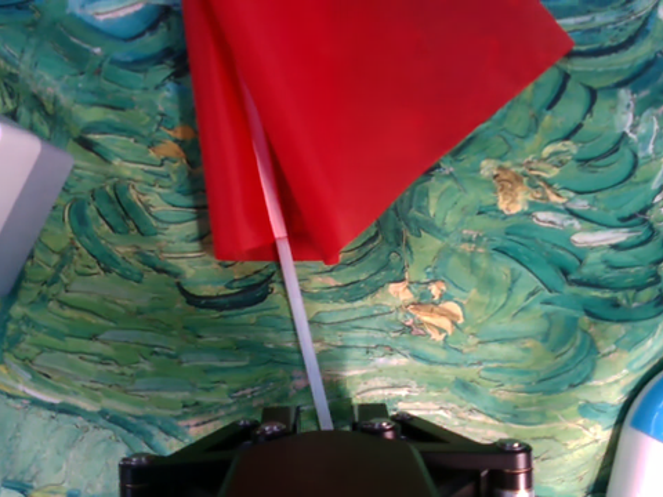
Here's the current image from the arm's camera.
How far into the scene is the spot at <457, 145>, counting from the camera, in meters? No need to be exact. 0.29 meters
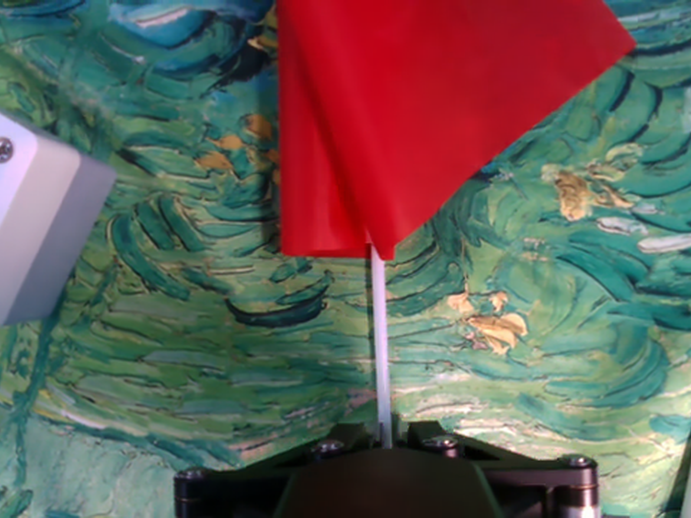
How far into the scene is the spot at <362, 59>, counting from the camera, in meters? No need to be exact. 0.26 meters
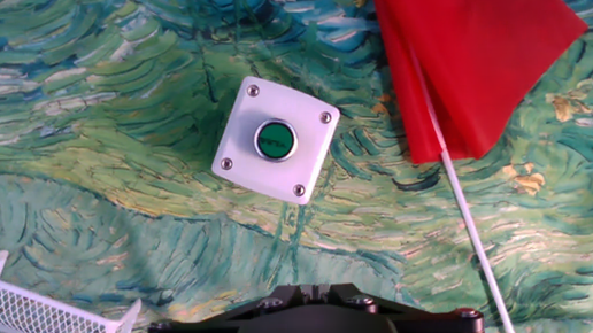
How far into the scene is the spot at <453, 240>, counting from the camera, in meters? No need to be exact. 0.43 meters
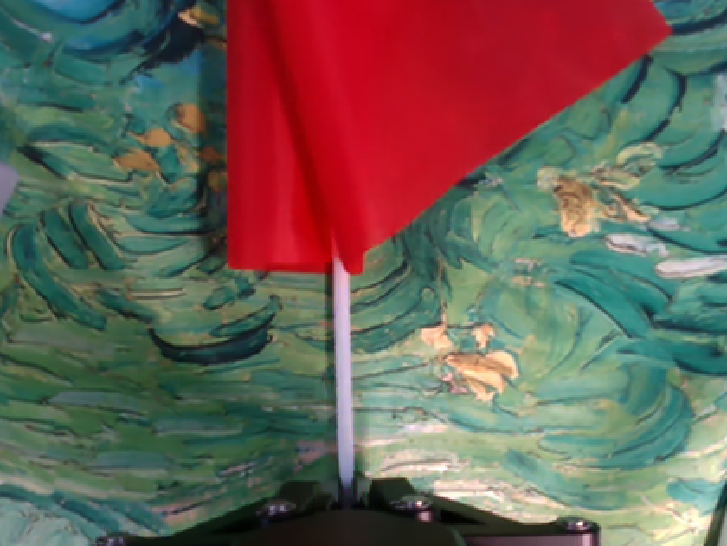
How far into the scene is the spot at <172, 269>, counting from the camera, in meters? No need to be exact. 0.27 meters
